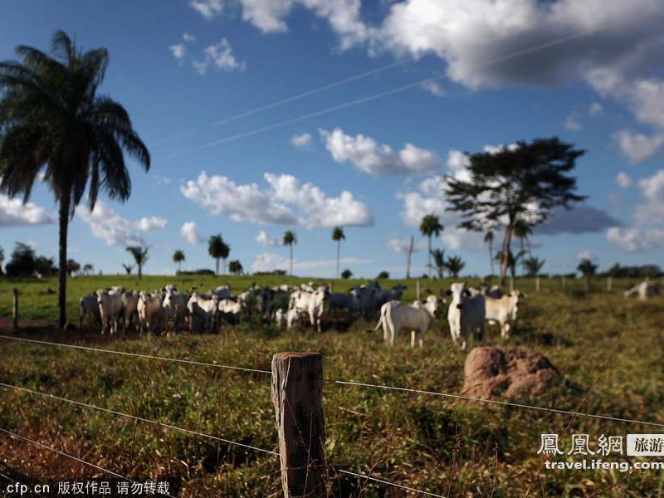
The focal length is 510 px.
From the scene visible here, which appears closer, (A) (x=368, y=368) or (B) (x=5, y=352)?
(A) (x=368, y=368)

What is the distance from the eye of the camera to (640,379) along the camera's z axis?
9.19 meters

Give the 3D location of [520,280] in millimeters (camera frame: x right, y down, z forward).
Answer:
(15117, 2501, 40973)

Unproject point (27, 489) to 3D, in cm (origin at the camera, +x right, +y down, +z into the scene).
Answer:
(-244, 192, 403)

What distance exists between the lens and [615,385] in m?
8.41

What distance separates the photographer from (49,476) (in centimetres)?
430

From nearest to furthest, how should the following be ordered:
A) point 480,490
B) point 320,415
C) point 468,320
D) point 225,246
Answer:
1. point 320,415
2. point 480,490
3. point 468,320
4. point 225,246

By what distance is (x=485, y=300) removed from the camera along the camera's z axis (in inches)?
606

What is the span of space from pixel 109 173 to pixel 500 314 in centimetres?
1472

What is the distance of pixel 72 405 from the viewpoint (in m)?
6.22

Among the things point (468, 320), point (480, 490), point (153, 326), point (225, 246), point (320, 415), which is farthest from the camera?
point (225, 246)

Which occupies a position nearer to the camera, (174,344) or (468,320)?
(174,344)

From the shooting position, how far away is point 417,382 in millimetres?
6616

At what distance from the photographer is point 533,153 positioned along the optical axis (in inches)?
1178

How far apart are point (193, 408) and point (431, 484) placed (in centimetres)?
271

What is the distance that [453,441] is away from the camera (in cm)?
508

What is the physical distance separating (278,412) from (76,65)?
66.0ft

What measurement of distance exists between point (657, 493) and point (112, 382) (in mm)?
6564

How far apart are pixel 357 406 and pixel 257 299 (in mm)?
14777

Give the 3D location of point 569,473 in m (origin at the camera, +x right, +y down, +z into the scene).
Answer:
(2.15, 2.03, 4.64)

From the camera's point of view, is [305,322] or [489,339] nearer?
[489,339]

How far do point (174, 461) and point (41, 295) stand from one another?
28074 mm

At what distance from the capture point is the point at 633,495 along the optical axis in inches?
166
